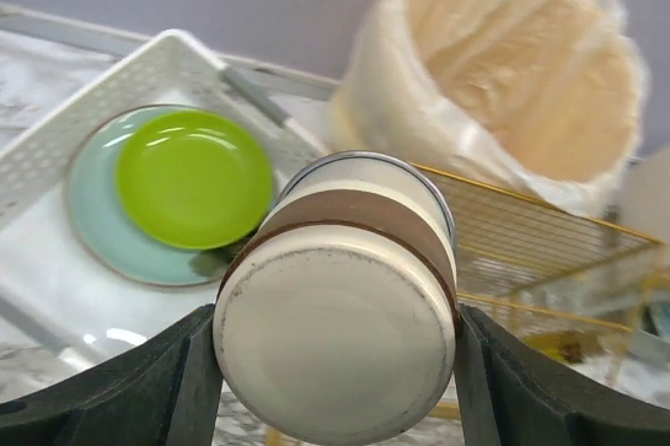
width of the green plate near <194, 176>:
0.15 m
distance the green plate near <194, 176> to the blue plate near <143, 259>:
0.10 m
